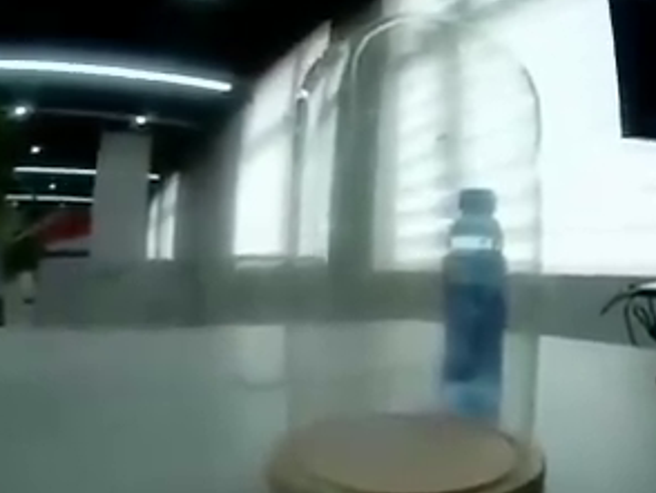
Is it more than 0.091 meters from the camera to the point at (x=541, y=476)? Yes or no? yes
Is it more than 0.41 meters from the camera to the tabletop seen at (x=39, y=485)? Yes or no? no
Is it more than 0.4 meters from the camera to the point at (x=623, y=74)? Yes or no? yes
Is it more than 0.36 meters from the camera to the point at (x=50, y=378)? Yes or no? yes
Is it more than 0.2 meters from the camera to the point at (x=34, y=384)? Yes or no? yes
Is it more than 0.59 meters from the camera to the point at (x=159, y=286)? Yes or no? yes
